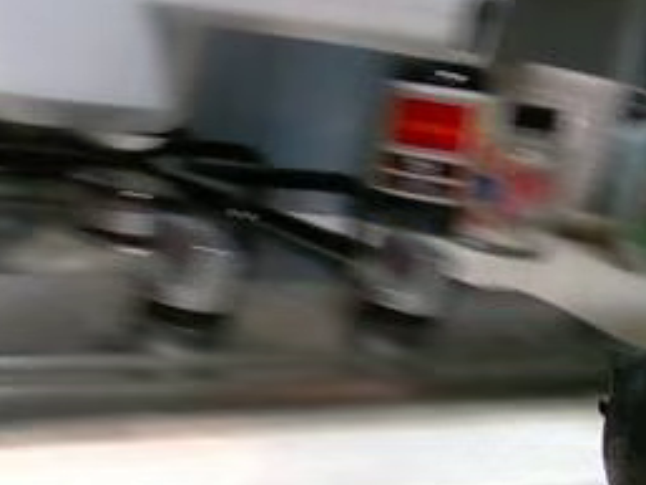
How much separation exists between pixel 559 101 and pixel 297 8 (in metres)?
0.36

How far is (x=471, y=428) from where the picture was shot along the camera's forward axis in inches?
11.62

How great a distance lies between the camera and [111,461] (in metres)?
0.23

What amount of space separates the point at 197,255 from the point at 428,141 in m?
0.38

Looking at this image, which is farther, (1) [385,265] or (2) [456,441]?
(1) [385,265]

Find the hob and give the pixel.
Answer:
(147, 252)

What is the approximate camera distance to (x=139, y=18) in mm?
502

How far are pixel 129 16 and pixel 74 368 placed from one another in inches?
11.48

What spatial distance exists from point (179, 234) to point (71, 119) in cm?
23.5

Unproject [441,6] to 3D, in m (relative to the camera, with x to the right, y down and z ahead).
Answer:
(0.048, -0.099, 0.440)

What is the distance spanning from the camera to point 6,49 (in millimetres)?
475

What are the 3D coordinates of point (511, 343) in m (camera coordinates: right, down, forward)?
(0.060, 0.033, 0.340)

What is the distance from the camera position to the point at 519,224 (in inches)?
25.04

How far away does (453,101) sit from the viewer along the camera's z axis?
64.4 centimetres

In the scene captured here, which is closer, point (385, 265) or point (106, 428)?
point (106, 428)

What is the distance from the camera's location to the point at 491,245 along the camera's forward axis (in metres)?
0.63

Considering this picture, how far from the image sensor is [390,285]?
1.059 feet
